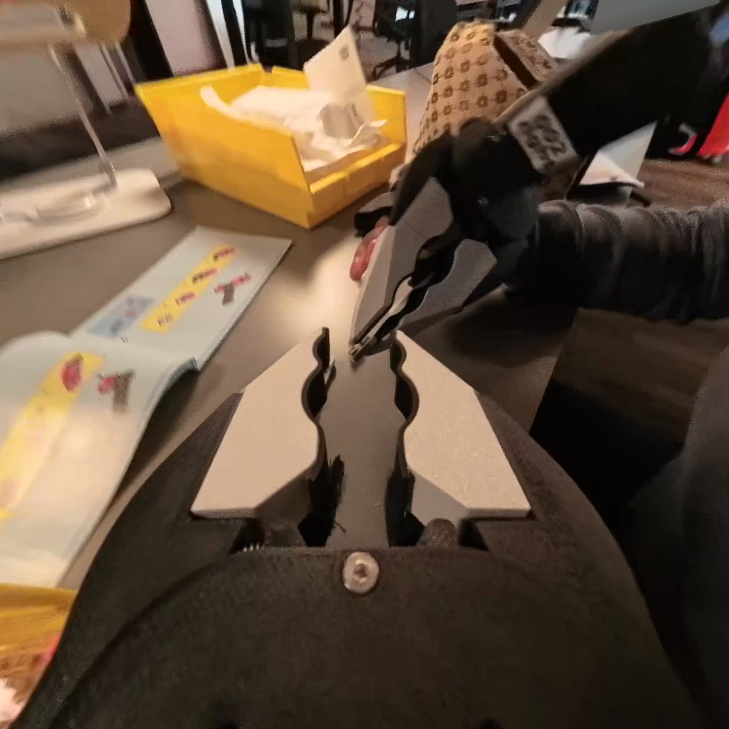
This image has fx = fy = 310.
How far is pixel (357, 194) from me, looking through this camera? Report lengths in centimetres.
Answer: 41.2 centimetres.
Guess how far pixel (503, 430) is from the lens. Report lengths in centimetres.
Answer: 8.3 centimetres.
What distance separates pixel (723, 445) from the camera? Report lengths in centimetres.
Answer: 18.0 centimetres.
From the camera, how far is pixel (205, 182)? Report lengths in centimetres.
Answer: 45.1 centimetres.
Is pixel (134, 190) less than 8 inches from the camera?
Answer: Nope.
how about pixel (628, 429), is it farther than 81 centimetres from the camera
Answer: Nope.
